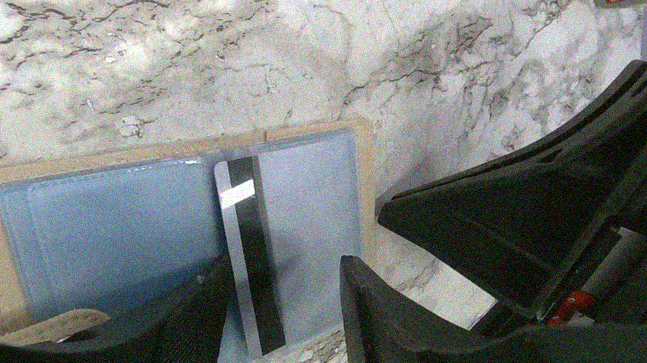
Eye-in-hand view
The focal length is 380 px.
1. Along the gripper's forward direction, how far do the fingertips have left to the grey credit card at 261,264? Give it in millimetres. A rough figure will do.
Approx. 6 mm
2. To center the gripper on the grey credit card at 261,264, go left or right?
Left
